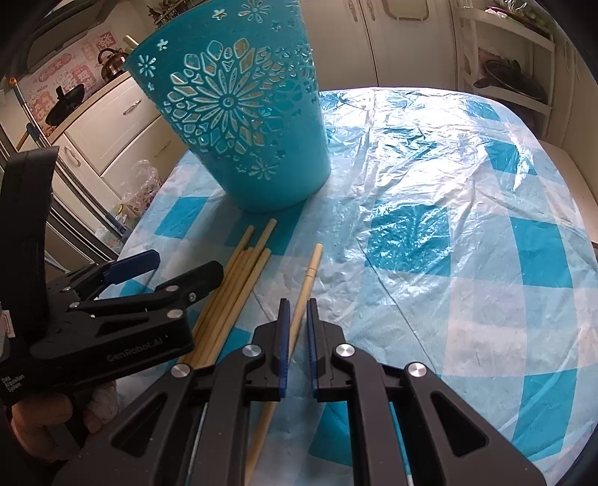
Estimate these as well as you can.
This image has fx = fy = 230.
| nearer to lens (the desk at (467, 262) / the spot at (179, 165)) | the desk at (467, 262) |
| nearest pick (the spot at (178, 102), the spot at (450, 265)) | the spot at (178, 102) |
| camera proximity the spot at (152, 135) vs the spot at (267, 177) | the spot at (267, 177) |
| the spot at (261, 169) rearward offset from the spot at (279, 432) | 5.5 cm |
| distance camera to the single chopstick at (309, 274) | 14.4 cm |
